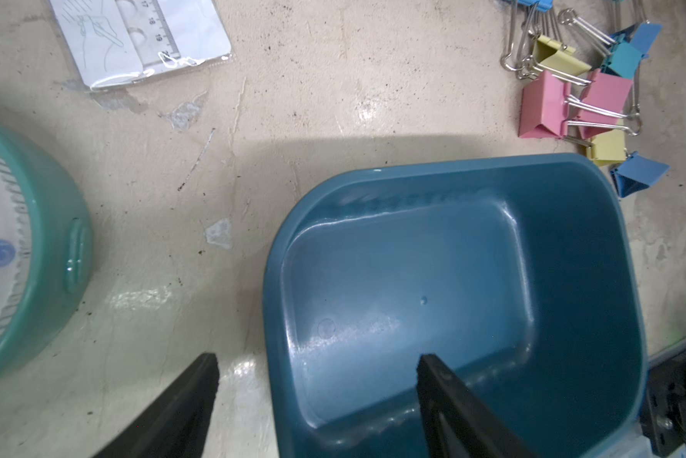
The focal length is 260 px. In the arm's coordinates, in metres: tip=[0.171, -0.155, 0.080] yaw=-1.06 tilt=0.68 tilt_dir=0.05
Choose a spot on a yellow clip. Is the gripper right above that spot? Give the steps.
Yellow clip: pixel (552, 55)
Going straight down, the gripper lands at: (289, 325)
Gap right in the image ~ 0.235 m
Gap up in the image ~ 0.209 m
Image right, in the arm's axes = (cos(yaw), sin(yaw)) = (cos(-1.06), sin(-1.06)) = (0.489, -0.872)
Image up, in the arm's axes = (-sin(yaw), cos(yaw)) = (0.872, 0.489)
Move = gap right * image right + gap up * image up = 0.235 * (0.489, -0.872) + 0.209 * (0.872, 0.489) = (0.297, -0.103) m
Goal = tip + move = (0.171, -0.155) + (0.297, -0.103) = (0.468, -0.258) m
Distance to move = sqrt(0.297**2 + (-0.103)**2) = 0.314 m
Lined up (within 0.02 m)? 0.314 >= 0.02, so no
